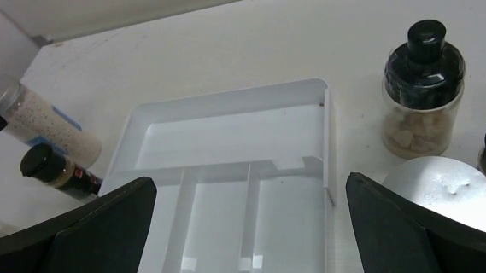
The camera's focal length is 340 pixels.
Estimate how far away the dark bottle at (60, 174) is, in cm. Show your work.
True size: about 3.5 cm
Edge pixels: (55, 187), (68, 158)
Size in pixels = sqrt((68 - 55)^2 + (187 - 158)^2) = 32 px
Depth = focal length * true size / size in pixels = 340 * 3.5 / 32 = 37.2 cm
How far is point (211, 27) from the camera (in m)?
0.571
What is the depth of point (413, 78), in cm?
25.6
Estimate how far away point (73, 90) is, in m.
0.611
